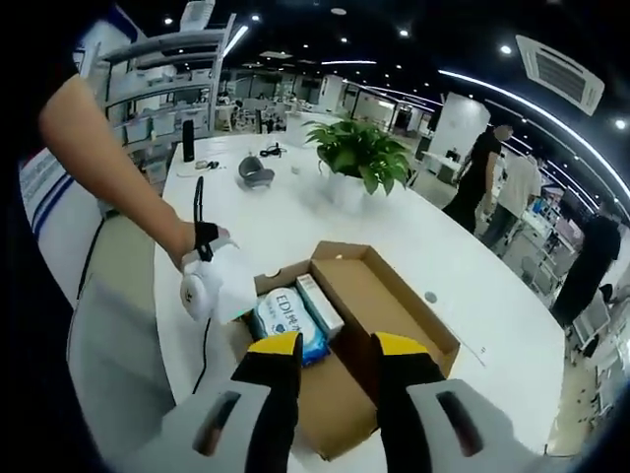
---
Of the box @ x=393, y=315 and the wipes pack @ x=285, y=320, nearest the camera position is the wipes pack.
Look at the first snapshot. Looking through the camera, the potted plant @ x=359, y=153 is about 59cm away.
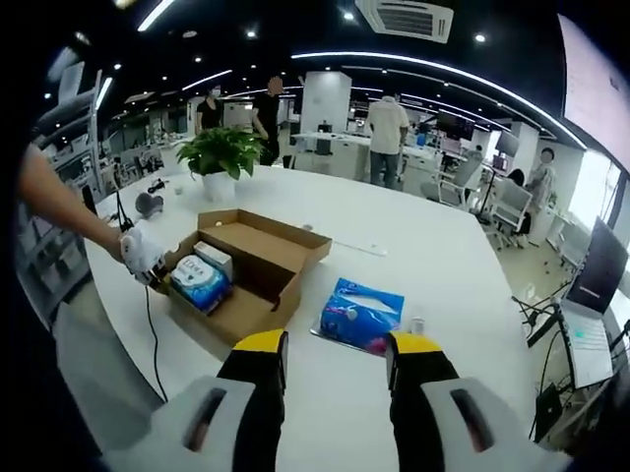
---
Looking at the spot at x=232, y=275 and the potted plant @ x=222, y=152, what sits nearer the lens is the spot at x=232, y=275.
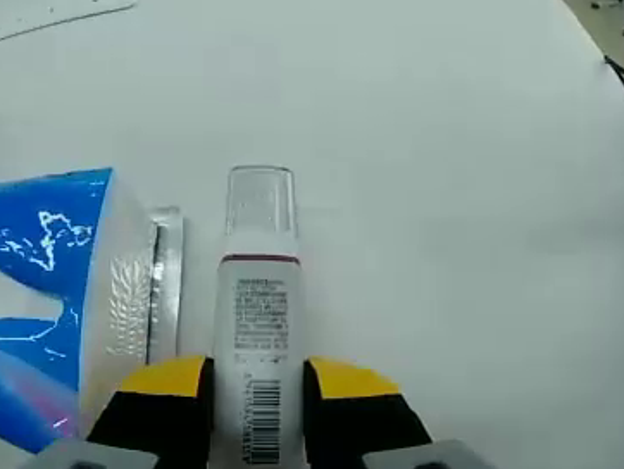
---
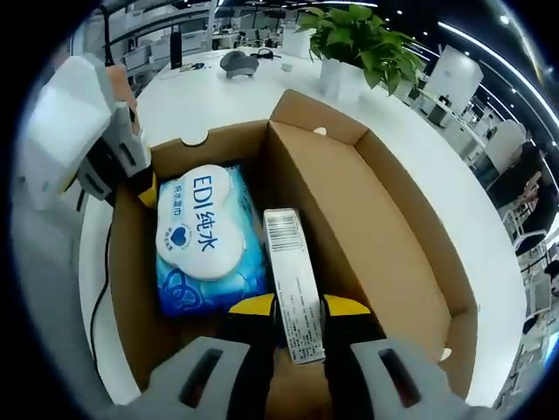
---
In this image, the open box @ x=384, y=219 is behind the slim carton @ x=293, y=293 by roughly 5cm.
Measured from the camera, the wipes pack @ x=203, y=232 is 12cm away.
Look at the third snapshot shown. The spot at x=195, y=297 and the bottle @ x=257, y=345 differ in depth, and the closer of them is the bottle @ x=257, y=345.
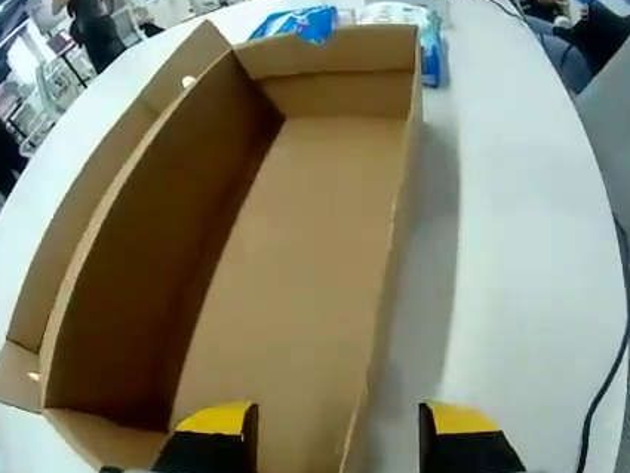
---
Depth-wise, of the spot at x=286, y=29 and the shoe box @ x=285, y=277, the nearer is the shoe box @ x=285, y=277.
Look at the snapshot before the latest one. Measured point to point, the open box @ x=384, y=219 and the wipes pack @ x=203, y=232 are 16cm apart.
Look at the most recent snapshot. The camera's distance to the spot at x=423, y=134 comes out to 24cm.
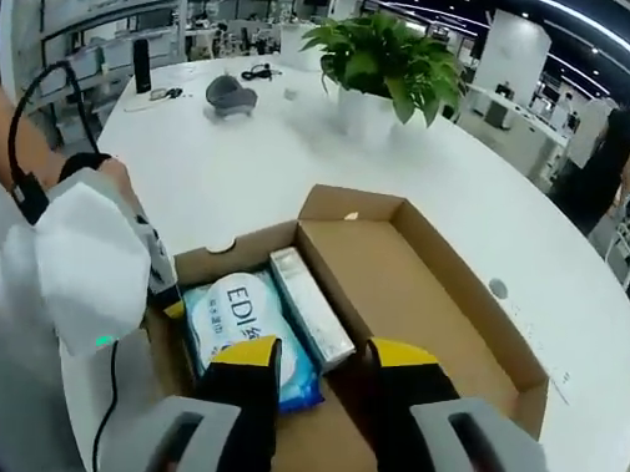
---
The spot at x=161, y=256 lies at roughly 16cm from the camera.
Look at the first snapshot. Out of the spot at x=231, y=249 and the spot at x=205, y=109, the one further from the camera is the spot at x=205, y=109.
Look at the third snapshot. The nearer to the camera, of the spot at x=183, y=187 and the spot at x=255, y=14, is the spot at x=183, y=187.
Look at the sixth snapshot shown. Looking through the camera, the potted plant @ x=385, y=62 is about 42cm away.
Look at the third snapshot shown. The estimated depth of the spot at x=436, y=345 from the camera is 14cm.
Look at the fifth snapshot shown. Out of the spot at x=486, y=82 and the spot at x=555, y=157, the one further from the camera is the spot at x=486, y=82.
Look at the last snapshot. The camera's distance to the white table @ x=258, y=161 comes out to 47cm.
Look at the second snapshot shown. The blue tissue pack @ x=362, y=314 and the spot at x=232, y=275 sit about 29cm from each other.
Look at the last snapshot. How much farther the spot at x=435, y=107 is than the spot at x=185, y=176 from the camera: 8cm.
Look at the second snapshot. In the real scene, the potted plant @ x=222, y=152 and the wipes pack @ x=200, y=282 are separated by 55cm, point to point.
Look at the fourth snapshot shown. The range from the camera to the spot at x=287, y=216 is 14cm.
